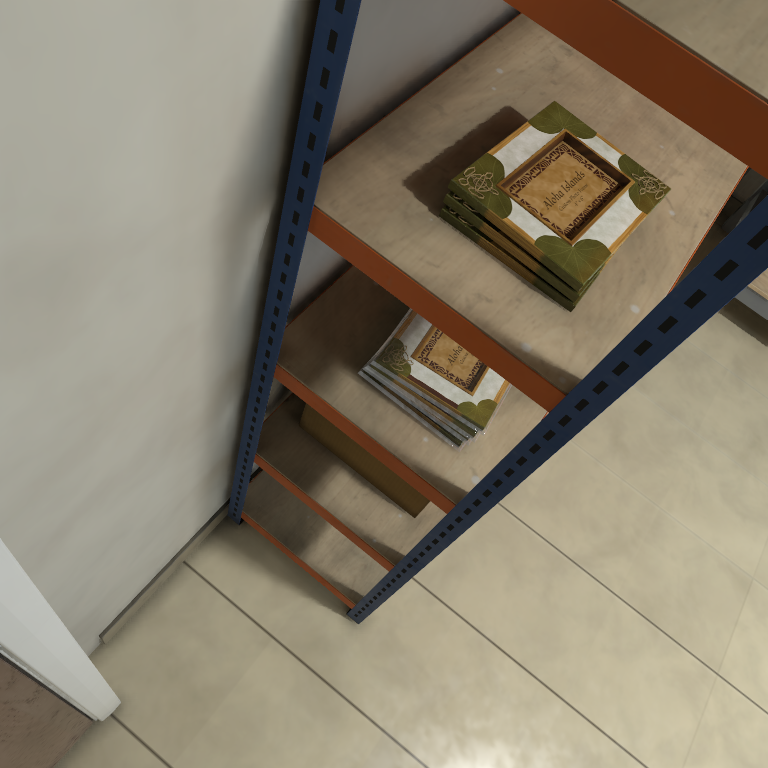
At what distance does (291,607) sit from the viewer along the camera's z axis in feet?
5.502

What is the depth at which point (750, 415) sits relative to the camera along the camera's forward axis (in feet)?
7.706

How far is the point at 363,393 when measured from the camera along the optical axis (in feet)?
3.551

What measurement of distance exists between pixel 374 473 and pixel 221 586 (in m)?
0.570

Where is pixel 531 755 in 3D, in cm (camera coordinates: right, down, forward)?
(34.9, 87.8, 165.0)

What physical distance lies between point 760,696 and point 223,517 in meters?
1.500

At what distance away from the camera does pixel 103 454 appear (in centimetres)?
86.8

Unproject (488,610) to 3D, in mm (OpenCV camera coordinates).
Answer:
(269, 583, 1795)

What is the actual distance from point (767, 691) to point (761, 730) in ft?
0.350

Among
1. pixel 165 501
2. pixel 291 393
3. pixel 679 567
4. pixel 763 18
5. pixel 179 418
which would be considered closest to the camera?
pixel 763 18

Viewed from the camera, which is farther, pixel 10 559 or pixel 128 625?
pixel 128 625

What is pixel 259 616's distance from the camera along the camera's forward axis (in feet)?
5.410

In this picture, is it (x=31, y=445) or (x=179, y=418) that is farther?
(x=179, y=418)

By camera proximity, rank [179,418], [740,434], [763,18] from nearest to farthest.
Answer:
1. [763,18]
2. [179,418]
3. [740,434]

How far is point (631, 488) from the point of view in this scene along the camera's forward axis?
2087 millimetres

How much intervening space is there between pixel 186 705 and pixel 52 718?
1.563 feet

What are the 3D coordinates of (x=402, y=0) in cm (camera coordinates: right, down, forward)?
(2.0, -41.1, 74.8)

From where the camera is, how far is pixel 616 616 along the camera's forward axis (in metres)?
1.876

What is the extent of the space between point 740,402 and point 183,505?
1.896 metres

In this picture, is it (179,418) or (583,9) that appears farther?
(179,418)

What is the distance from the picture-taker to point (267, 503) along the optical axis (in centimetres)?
168.3

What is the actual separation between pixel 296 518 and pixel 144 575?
37.1 cm

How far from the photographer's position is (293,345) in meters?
1.093
